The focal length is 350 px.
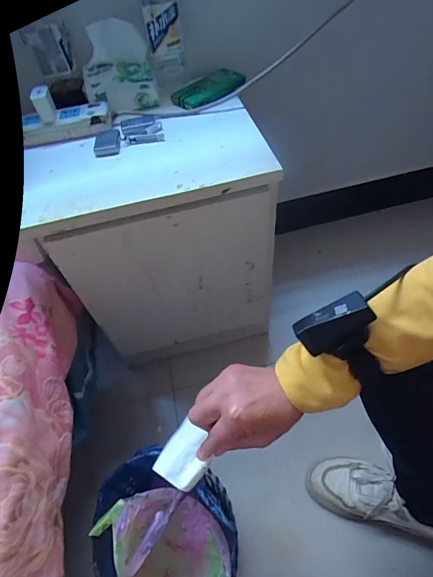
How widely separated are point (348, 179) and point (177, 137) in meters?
0.62

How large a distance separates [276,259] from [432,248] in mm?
501

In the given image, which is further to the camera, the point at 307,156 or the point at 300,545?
the point at 307,156

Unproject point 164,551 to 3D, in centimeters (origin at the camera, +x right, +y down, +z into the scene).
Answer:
(-6.3, 32.1, 42.8)

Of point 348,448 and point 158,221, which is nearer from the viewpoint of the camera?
point 158,221

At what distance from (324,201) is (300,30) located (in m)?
0.56

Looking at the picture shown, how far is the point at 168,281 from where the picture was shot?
61.5 cm

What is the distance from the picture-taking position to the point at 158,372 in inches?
34.05

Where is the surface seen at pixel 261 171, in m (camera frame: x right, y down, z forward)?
(0.064, -0.164, 0.483)

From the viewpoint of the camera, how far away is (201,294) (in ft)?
2.17

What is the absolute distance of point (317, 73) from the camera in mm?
633

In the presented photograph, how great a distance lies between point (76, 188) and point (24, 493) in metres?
0.39

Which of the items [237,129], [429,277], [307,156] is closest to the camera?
[429,277]

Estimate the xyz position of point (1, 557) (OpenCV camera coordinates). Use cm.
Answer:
(-20.7, 25.8, 33.7)

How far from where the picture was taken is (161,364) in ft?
2.88

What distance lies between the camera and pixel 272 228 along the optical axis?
594 millimetres

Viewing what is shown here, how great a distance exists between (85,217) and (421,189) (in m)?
1.08

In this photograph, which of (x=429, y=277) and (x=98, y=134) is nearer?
(x=429, y=277)

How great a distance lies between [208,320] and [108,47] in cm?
52.2

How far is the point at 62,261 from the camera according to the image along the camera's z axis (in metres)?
0.53

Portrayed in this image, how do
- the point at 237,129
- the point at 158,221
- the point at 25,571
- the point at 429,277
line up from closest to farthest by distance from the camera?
the point at 429,277, the point at 25,571, the point at 158,221, the point at 237,129

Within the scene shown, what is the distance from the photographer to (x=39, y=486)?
0.40 meters

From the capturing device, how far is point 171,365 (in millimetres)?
881
